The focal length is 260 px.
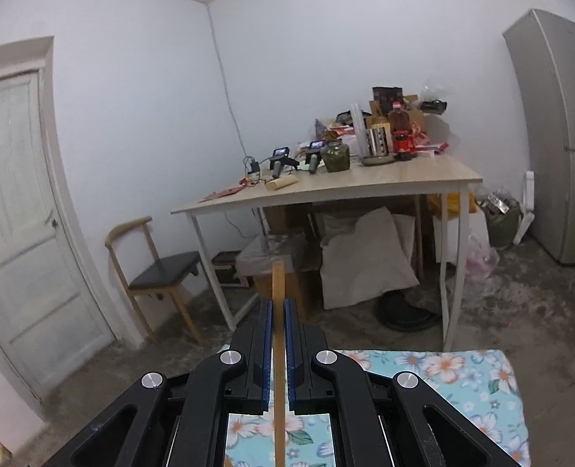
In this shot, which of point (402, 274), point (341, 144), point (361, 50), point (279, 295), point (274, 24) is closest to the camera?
point (279, 295)

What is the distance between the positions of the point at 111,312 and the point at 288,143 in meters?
1.88

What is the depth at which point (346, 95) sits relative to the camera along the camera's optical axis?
177.0cm

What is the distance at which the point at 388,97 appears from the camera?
1.35 m

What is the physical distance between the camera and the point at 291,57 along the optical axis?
182.3 cm

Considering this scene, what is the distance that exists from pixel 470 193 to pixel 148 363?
223.8cm

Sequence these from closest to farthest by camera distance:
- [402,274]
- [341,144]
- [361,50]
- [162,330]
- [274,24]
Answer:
1. [341,144]
2. [402,274]
3. [162,330]
4. [361,50]
5. [274,24]

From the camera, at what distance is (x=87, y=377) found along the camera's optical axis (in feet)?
3.28

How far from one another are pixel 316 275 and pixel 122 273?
104.9cm

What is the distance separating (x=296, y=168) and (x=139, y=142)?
1.03 metres

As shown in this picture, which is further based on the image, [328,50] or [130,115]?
[328,50]

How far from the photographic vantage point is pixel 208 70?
196.5 centimetres

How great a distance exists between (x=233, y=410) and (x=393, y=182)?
0.72 meters

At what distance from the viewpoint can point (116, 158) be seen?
4.135 ft

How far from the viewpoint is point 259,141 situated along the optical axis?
2.25 meters

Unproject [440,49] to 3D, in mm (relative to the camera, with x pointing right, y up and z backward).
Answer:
(1136, 1383, -1292)

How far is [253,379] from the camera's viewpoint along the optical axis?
0.07 m

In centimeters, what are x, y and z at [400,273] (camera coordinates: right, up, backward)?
(61.3, -21.4, -129.0)

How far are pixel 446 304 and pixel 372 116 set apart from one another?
1.25 m

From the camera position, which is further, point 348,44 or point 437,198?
point 348,44

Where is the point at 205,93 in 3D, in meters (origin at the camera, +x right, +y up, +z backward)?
(-0.708, 1.236, -1.948)

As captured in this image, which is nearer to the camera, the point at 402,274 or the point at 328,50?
the point at 402,274

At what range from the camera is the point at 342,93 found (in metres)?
1.78
